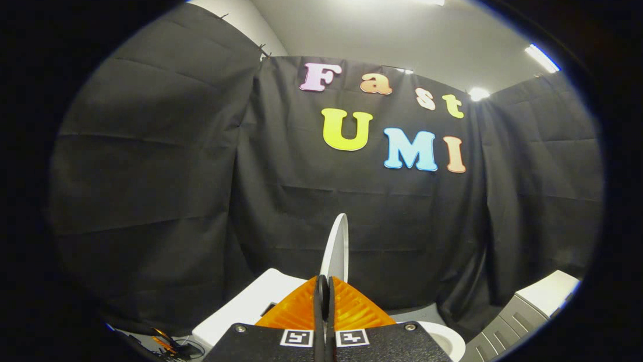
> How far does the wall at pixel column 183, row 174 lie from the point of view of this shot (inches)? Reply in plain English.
The wall at pixel column 183, row 174 has a depth from the camera of 26.3 inches.
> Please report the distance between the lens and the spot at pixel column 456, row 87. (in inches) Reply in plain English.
In this image, the depth of the spot at pixel column 456, row 87 is roughly 55.7 inches.
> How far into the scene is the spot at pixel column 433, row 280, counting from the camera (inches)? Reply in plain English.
Along the camera's viewing axis, the spot at pixel column 433, row 280 is 39.0 inches out.
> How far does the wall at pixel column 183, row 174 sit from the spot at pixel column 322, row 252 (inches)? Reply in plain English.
The distance from the spot at pixel column 322, row 252 to the wall at pixel column 183, row 174 is 33.0 inches.
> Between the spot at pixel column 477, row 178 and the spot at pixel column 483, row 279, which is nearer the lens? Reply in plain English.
Between the spot at pixel column 483, row 279 and the spot at pixel column 477, row 178, the one closer to the camera is the spot at pixel column 483, row 279.
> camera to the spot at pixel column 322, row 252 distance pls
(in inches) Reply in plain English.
By my estimate, the spot at pixel column 322, row 252 is 38.6 inches from the camera.
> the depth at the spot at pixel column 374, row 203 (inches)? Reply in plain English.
Relative to the camera, the spot at pixel column 374, row 203 sits at a depth of 40.8 inches.
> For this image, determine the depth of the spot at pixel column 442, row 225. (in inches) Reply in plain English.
The distance between the lens and the spot at pixel column 442, row 225 is 40.8 inches.
